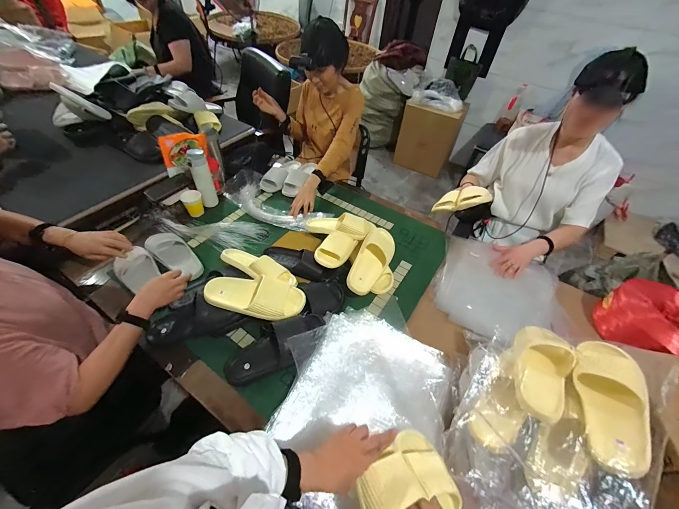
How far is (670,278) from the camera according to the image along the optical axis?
1.04 meters

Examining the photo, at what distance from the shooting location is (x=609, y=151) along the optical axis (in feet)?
3.14

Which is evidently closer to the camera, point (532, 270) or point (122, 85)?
point (532, 270)

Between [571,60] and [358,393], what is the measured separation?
2.22 metres

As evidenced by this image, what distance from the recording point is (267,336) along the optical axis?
741mm

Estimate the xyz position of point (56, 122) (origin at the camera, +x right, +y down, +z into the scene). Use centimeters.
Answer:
(-113.0, -52.6, 113.8)

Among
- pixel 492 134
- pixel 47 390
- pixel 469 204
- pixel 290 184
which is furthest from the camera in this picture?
pixel 492 134

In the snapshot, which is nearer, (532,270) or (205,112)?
(532,270)

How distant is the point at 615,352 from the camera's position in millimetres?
571

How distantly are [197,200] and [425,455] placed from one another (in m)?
1.04

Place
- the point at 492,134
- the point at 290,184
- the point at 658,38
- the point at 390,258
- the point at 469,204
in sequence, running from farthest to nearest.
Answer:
the point at 492,134 → the point at 658,38 → the point at 290,184 → the point at 469,204 → the point at 390,258

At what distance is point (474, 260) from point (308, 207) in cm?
63.9

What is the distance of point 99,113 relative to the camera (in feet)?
3.89

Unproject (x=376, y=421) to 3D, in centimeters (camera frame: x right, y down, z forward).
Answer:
(8.0, 36.4, 62.1)

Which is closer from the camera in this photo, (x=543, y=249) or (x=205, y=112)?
(x=543, y=249)

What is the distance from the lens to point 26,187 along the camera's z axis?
102.2 cm

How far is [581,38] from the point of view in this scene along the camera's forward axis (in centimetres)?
162.2

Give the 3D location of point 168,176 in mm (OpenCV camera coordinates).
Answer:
(-640, -293, 1067)

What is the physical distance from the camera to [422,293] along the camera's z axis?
2.997 feet

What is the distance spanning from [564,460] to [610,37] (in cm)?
217.8

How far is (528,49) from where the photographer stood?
1773 mm

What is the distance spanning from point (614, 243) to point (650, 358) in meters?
1.71

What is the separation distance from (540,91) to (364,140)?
52.46 inches
